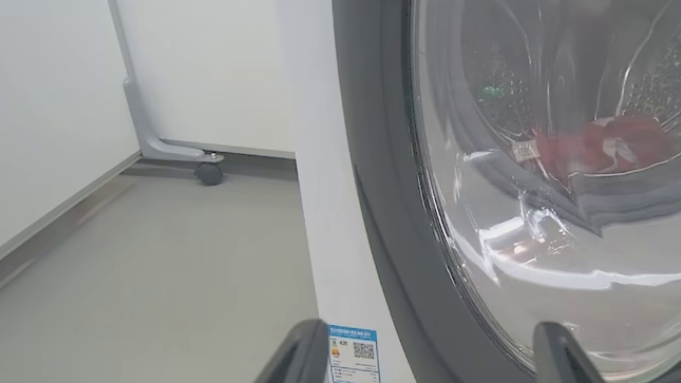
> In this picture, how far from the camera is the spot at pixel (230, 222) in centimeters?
107.1 cm
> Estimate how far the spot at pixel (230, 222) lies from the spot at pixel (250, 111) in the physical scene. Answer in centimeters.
24.9 cm
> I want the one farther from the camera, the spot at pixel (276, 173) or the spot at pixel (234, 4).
the spot at pixel (276, 173)
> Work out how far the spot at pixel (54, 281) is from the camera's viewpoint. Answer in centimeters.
94.4 cm
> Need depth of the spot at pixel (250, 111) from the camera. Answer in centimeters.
116.3 cm
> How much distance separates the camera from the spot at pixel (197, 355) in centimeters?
75.8 cm
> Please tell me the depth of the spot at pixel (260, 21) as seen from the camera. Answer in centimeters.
104.9 cm
